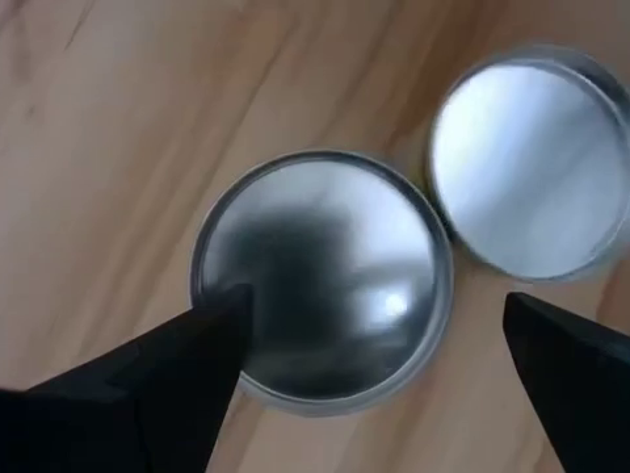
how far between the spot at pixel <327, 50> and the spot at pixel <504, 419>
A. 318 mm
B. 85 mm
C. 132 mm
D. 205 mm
D

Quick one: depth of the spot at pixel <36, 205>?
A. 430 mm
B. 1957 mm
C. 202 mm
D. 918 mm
C

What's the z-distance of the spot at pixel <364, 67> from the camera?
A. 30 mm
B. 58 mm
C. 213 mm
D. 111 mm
C

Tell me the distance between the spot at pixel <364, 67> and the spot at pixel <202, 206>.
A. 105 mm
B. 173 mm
A

